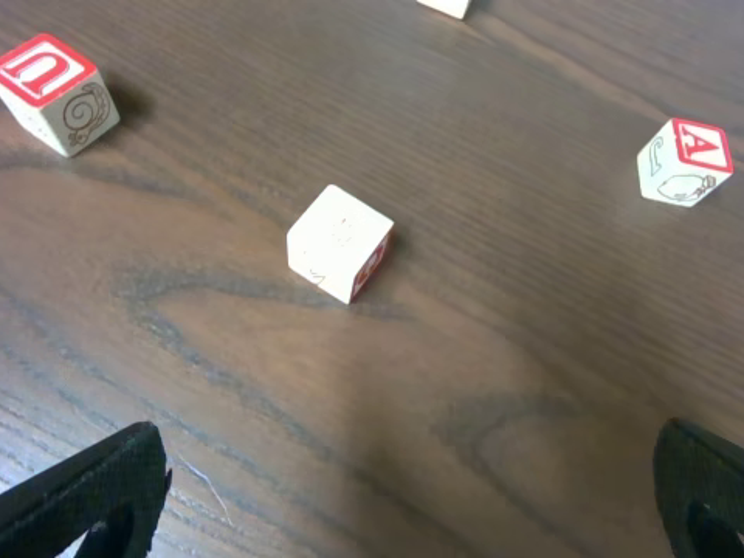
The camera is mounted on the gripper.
Work out where to send the fingers, relative to themselves, to reach the pale cube @ <682, 161>. Use a full sentence.
The displacement from the fingertips to the pale cube @ <682, 161> in the end-effector frame is 13.3 centimeters to the right, 2.2 centimeters up and 17.0 centimeters forward.
Work out where to send the fingers, relative to themselves, to reach the white cube @ <45, 79>. Use a full sentence.
The displacement from the fingertips to the white cube @ <45, 79> in the end-effector frame is 14.0 centimeters to the left, 6.0 centimeters up and 13.6 centimeters forward.
